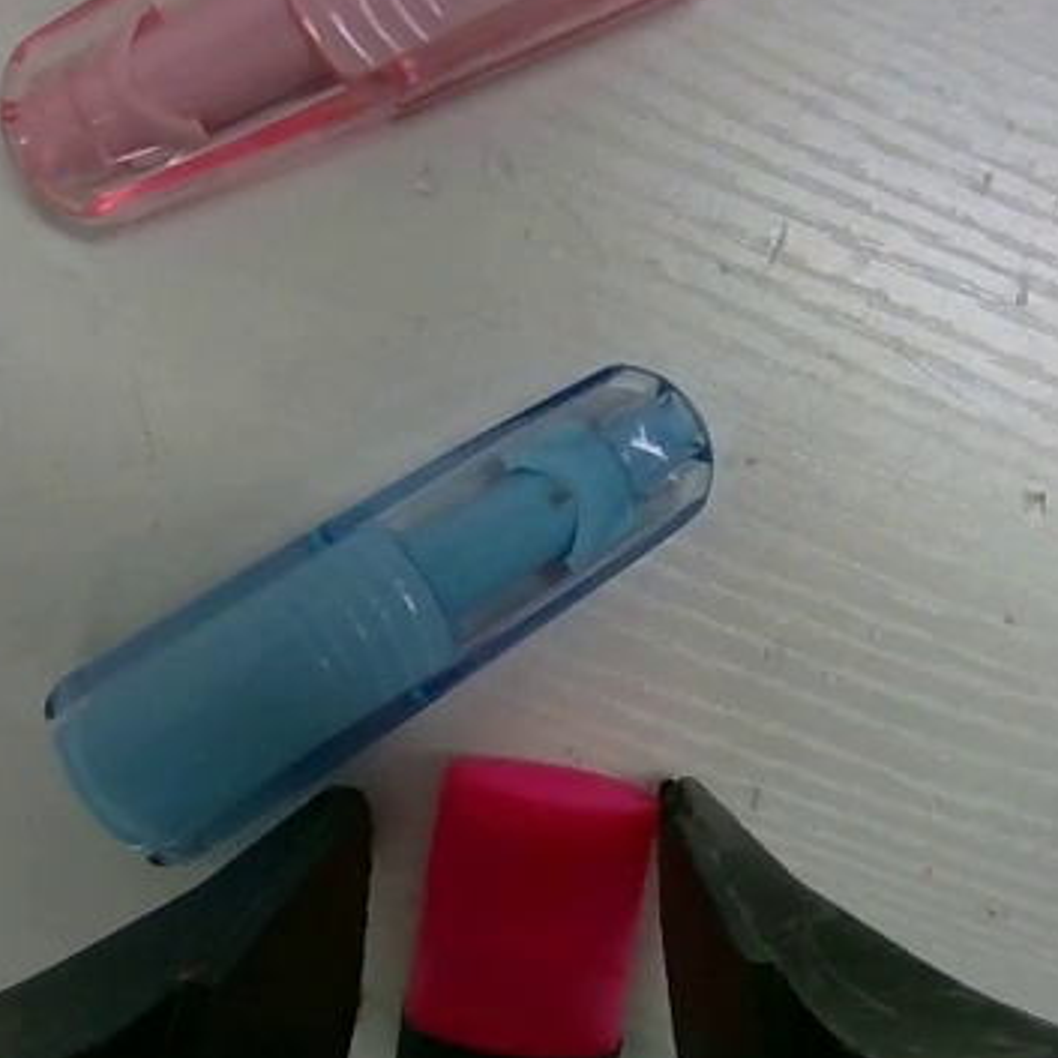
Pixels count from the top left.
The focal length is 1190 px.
Input: How wide does the pink cap at <537, 855> measure? Measure in centimeters. Return JSON.
Output: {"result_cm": 2.6}
Input: From the pink cap at <537, 855>, how far is the pink-capped marker at <265, 40>? Measure in centimeters. Return JSON.
Output: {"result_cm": 9.7}
